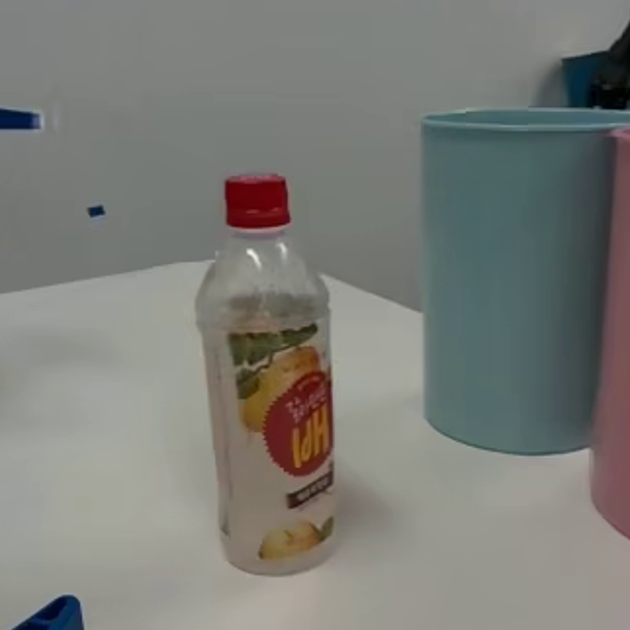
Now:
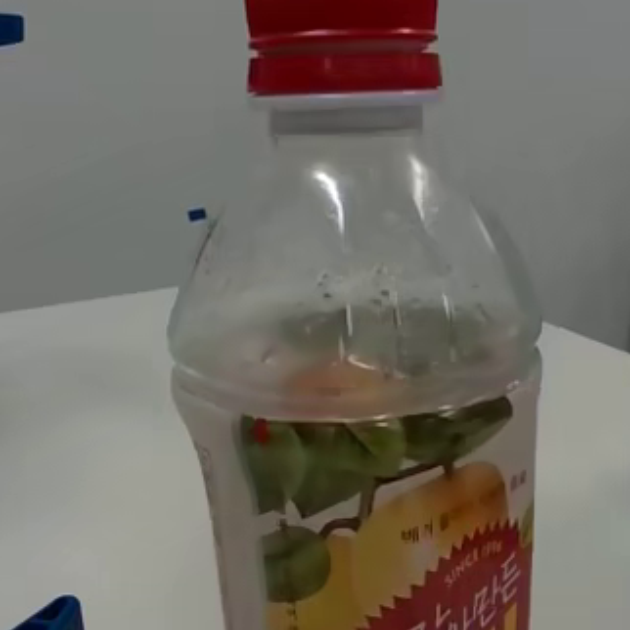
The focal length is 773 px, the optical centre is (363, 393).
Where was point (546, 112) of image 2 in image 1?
[395, 112]
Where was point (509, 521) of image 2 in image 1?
[321, 370]
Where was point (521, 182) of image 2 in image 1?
[376, 172]
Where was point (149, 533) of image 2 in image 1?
[132, 429]
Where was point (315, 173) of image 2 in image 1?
[249, 250]
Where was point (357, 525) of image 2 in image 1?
[267, 367]
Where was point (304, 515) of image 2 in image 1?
[250, 365]
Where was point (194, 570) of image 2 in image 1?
[165, 445]
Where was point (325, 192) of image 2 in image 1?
[253, 257]
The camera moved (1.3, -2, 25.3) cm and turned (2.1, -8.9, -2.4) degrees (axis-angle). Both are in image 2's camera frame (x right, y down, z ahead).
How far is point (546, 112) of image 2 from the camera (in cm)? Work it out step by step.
Same point in image 1: (395, 112)
Lens distortion: small
Corrected for the turn = (395, 112) rotated by (-2.1, 8.9, 2.4) degrees = (527, 143)
Disparity in y = 143 - 112 = 31 px
Pixels from centre = 143 - 393 = -250 px
Depth = (focal length * move down - pixels from centre * move ahead) / disparity = (773 * (-2) - (-250) * 25.3) / 31 = (-1546 - (-6325)) / 31 = 4779 / 31 = 154.2 cm
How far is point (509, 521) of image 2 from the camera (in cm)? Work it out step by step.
Same point in image 1: (321, 370)
Lens distortion: small
Corrected for the turn = (321, 370) rotated by (-2.1, 8.9, 2.4) degrees = (442, 399)
Disparity in y = 399 - 521 = -122 px
Pixels from centre = 399 - 393 = 6 px
Depth = (focal length * move down - pixels from centre * move ahead) / disparity = (773 * (-2) - 6 * 25.3) / (-122) = (-1546 - 151.8) / (-122) = -1697.8 / (-122) = 13.9 cm
